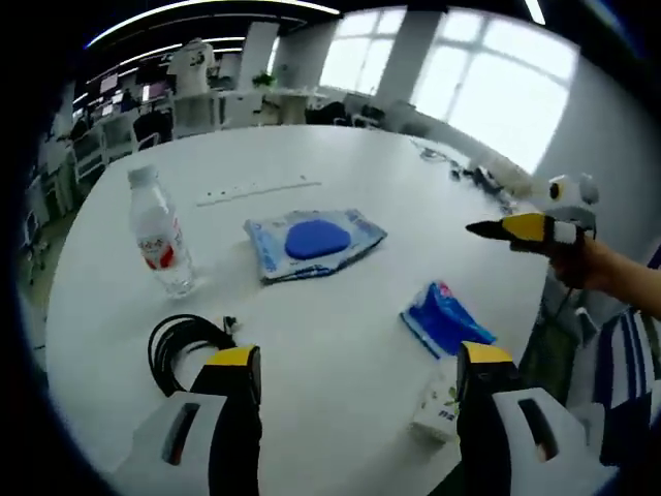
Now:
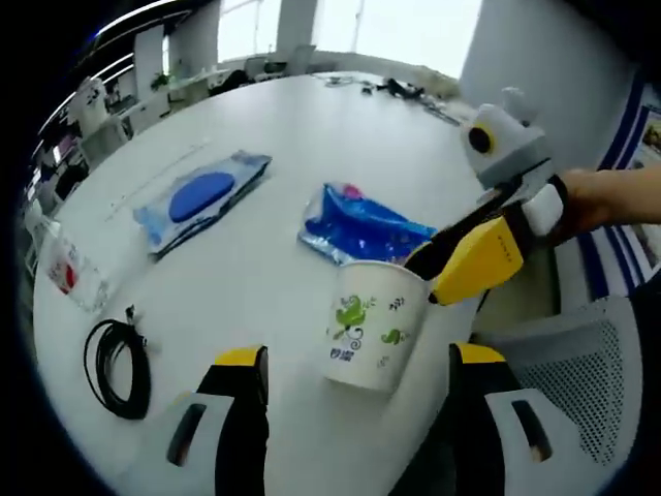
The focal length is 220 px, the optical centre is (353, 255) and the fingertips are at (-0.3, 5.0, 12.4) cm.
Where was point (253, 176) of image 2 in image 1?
[370, 245]
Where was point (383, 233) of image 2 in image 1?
[463, 332]
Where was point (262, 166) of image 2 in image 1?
[378, 240]
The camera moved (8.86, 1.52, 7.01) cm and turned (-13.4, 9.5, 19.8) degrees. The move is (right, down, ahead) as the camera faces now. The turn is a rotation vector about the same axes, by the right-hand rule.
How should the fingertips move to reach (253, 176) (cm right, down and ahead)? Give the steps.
Match in image 1: (370, 245)
Lens distortion: too large to triangulate
Depth ≈ 26.7 cm
Right of the camera ≈ -13.8 cm
Down from the camera ≈ -10.9 cm
Offset = (right, down, depth) − fingertips = (-13.8, -10.9, 26.7) − (-0.3, 5.0, 12.4) = (-13.5, -15.9, 14.3) cm
Between the fingers? no
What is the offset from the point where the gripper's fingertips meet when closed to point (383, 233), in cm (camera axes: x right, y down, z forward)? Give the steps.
Match in image 1: (463, 332)
Lens distortion: too large to triangulate
Depth ≈ 22.1 cm
Right of the camera = (x − centre x) × depth / focal length = (383 − 353) × 22.1 / 220 = 3.0 cm
Down from the camera = (y − centre y) × depth / focal length = (233 − 255) × 22.1 / 220 = -2.2 cm
Offset = (right, down, depth) − fingertips = (3.0, -2.2, 22.1) − (-0.3, 5.0, 12.4) = (3.3, -7.2, 9.7) cm
Between the fingers? no
